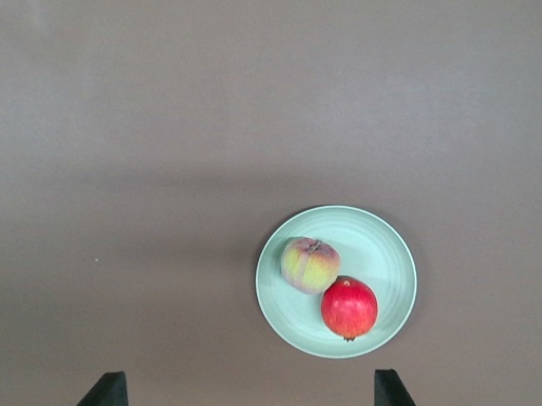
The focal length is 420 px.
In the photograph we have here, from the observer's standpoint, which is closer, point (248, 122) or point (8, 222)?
point (248, 122)

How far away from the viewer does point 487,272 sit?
0.571 metres

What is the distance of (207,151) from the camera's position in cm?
60.6

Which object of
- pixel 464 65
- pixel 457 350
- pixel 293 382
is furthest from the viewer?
pixel 293 382

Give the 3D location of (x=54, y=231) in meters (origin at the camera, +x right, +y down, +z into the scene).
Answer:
(-0.337, 0.044, 0.655)

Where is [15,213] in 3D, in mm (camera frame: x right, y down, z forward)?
(-400, 17, 660)

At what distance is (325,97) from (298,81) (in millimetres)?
43

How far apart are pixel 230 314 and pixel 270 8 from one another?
1.439 ft

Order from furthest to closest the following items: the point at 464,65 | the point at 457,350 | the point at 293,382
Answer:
the point at 293,382 → the point at 457,350 → the point at 464,65

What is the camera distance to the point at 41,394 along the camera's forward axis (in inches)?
27.48

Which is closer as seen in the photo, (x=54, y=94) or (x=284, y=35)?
(x=284, y=35)

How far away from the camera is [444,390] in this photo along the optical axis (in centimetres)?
60.1

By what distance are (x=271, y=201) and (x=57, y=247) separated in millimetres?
347

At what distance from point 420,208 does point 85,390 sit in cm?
61.0

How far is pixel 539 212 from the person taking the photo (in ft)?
1.811

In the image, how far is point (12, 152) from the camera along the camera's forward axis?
648mm

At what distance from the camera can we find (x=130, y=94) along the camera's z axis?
612 mm

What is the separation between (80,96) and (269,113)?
0.916 feet

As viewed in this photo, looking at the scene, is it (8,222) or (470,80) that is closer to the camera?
(470,80)

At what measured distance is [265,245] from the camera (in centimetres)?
61.3

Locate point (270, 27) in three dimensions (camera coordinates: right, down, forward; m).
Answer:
(0.000, -0.235, 0.572)

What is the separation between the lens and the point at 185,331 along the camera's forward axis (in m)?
0.648

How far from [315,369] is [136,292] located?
0.992 ft
